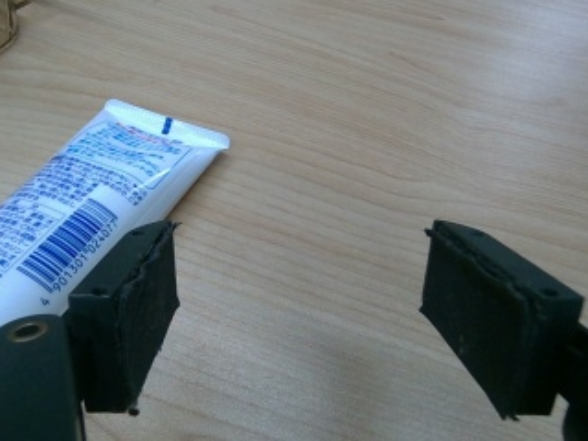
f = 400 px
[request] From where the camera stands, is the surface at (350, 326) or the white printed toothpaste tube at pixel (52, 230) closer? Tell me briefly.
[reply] Going with the white printed toothpaste tube at pixel (52, 230).
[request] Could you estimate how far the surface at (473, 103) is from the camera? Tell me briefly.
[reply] 22.0 cm.
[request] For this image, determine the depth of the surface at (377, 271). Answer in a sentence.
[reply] The camera is 15.2 cm from the surface at (377, 271).
